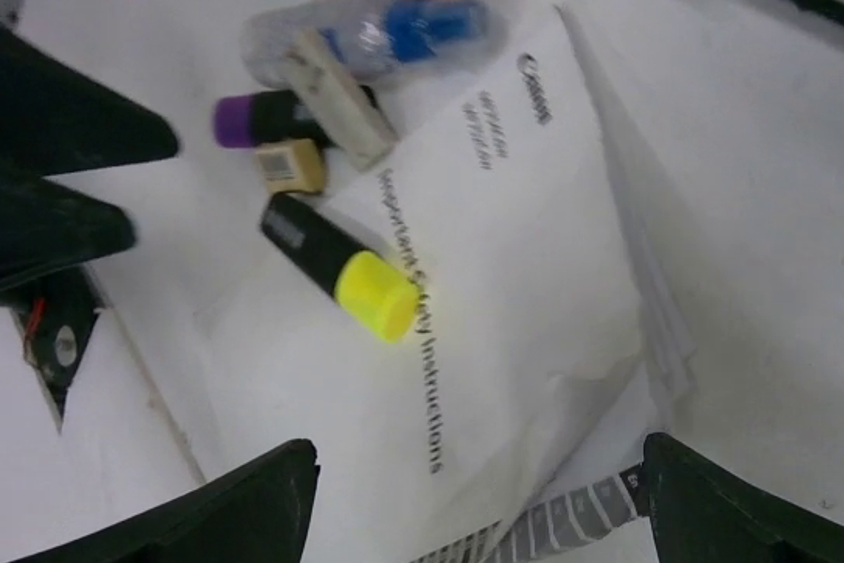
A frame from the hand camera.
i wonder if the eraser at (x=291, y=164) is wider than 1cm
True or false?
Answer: true
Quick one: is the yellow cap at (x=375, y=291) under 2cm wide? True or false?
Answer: false
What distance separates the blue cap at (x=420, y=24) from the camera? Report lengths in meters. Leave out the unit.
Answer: 0.231
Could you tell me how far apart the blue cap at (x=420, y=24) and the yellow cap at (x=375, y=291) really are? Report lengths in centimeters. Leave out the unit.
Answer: 10.3
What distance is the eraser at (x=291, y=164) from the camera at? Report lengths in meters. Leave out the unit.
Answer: 0.284
